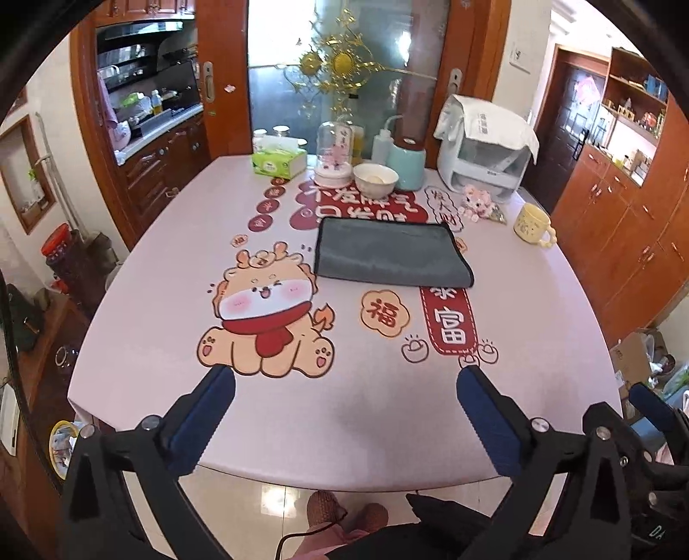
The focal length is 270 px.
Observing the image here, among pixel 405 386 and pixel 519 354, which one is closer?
pixel 405 386

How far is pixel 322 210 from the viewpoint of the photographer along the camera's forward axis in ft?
1.929

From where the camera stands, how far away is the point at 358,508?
754 millimetres

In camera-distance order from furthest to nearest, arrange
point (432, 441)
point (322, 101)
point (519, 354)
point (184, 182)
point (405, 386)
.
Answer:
point (184, 182) > point (322, 101) > point (519, 354) > point (405, 386) > point (432, 441)

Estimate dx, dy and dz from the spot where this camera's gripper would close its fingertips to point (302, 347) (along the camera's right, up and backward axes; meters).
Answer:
(-0.057, -0.045, -0.242)

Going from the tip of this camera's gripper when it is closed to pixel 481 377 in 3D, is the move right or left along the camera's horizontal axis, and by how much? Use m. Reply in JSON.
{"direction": "right", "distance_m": 0.057}

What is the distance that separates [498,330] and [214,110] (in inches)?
41.28

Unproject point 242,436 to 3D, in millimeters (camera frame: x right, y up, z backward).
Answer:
(-127, -184, -284)

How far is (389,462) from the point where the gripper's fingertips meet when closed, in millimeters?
238

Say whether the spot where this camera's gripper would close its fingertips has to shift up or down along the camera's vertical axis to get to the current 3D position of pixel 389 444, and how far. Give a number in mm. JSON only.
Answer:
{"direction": "down", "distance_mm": 158}

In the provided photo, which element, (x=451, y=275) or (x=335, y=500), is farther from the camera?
(x=335, y=500)

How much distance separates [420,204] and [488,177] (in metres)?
0.243

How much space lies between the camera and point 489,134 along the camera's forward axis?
1.731ft

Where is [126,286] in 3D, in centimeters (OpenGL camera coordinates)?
(-44.6, 1.2, -41.2)

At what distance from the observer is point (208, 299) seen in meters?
0.411

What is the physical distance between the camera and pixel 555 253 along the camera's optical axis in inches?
23.00

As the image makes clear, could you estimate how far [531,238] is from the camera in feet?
1.893

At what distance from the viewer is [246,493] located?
29.61 inches

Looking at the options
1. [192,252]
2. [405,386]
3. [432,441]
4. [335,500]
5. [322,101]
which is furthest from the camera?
[335,500]

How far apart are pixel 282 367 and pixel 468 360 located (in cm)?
28.2

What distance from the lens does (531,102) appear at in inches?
21.13

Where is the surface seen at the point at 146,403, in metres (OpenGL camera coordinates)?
(-0.288, -0.164, -0.285)

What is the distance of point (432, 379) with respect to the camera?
0.352 meters

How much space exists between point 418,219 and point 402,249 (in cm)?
15.2

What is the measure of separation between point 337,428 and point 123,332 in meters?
0.401

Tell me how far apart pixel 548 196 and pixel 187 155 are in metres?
3.643

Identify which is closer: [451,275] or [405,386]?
[405,386]
